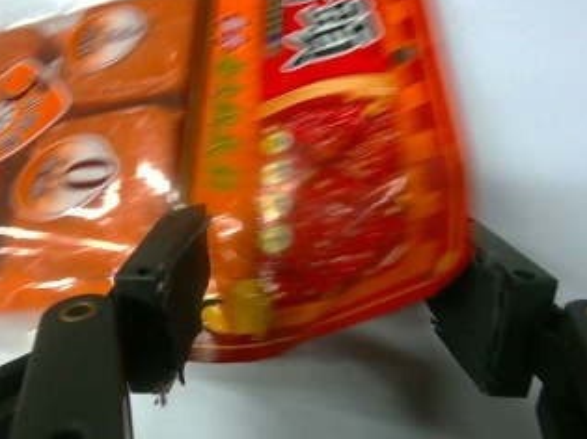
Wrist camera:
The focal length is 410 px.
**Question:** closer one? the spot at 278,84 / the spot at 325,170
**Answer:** spot at 325,170

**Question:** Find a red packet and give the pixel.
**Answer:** 345,134

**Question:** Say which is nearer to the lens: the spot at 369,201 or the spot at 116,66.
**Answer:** spot at 369,201

